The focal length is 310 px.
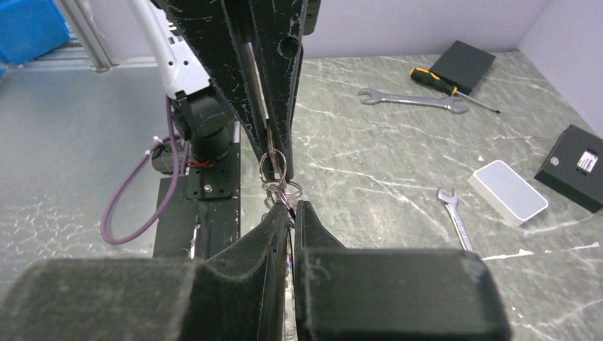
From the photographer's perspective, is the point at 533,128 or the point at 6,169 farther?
the point at 533,128

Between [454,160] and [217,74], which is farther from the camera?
[454,160]

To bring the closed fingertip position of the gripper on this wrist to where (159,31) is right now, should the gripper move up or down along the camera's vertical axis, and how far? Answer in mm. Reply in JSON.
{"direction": "up", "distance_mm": 184}

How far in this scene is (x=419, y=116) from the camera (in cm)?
62.2

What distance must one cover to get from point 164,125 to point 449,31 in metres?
0.683

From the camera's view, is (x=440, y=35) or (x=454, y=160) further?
(x=440, y=35)

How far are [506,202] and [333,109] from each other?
0.343 m

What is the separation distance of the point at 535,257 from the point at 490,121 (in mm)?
285

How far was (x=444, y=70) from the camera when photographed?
672mm

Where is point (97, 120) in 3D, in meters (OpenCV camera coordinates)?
(-0.396, -0.092, 0.577)

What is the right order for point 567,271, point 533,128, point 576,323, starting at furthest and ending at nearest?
point 533,128 → point 567,271 → point 576,323

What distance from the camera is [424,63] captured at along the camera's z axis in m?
0.728

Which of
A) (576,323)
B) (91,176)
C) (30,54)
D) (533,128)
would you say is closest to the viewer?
(576,323)

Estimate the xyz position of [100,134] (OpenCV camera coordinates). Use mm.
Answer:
(-376, -63, 557)

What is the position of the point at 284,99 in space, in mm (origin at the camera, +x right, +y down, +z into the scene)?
(-10, -31, 137)

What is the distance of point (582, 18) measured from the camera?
0.637 m

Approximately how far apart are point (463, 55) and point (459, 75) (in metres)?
0.081

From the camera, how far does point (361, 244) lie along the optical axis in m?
0.455

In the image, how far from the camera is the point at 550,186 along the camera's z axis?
527 mm

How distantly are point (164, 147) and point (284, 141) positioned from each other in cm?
45.6

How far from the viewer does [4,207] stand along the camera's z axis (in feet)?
1.527

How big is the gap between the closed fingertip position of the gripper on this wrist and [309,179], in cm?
37.1

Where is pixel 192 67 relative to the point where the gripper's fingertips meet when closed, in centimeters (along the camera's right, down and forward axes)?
(-14.2, -14.9, 24.5)

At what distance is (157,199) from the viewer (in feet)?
1.579

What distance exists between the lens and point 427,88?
674 mm

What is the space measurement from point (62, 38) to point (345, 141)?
69.3 centimetres

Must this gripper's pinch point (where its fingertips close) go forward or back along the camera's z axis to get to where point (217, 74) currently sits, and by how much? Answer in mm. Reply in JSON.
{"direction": "back", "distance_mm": 24}
